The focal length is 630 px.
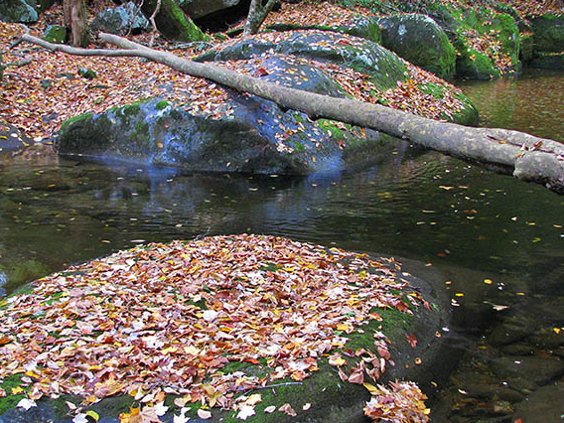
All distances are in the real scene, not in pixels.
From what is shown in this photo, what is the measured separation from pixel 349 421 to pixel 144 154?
877cm

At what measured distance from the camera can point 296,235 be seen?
8.39 meters

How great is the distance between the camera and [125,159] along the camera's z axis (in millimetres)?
12246

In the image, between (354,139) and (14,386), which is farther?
(354,139)

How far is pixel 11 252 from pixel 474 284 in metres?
5.41

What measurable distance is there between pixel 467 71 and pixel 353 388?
21.3m

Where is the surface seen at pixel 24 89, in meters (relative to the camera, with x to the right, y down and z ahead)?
(-6.19, -2.92, 15.05)

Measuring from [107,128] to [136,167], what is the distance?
4.45 ft

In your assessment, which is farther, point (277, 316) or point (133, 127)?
point (133, 127)

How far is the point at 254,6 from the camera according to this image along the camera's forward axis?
726 inches

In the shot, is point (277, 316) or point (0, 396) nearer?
point (0, 396)

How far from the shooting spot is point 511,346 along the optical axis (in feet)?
18.1

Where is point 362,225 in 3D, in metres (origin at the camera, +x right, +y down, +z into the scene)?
(1.13, 0.20, 8.80)

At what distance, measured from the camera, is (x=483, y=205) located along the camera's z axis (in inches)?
382

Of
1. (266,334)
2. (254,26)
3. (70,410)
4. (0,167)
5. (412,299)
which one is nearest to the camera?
(70,410)

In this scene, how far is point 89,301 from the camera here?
557 centimetres

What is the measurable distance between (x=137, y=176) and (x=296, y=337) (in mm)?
7000

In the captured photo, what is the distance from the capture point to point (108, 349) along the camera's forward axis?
475cm

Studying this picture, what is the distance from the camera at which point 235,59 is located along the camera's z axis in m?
15.5

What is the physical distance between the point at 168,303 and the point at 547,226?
5.62 m

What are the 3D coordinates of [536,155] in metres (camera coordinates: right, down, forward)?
(2.30, -0.50, 5.76)

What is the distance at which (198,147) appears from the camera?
11.7 meters

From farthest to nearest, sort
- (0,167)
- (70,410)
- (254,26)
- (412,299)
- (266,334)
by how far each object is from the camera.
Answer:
1. (254,26)
2. (0,167)
3. (412,299)
4. (266,334)
5. (70,410)
